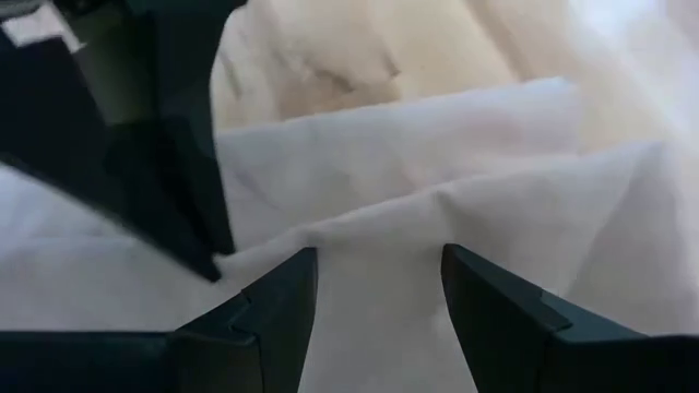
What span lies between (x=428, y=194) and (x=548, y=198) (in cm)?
4.1

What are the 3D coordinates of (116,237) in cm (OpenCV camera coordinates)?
(-9.6, 1.5, 14.2)

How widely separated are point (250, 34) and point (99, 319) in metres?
0.141

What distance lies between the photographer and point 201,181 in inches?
3.68

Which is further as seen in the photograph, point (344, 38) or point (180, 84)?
point (344, 38)

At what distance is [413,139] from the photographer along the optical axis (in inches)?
5.37

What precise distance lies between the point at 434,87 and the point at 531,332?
0.390 feet

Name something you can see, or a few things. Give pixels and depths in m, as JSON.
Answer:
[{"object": "towel", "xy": [437, 164], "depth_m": 0.133}]

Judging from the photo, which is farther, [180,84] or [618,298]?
[618,298]

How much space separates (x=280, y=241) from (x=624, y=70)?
0.162 metres

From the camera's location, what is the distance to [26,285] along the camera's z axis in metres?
0.138

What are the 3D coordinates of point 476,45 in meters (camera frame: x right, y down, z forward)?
(0.057, -0.071, 0.162)

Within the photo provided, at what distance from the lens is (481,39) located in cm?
16.3

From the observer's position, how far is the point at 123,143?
0.079 m

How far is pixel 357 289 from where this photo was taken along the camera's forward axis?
11.8cm

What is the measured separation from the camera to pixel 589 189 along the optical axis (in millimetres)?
121

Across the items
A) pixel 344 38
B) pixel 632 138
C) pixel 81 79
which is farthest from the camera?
pixel 344 38

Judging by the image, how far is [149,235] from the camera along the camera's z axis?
0.087m
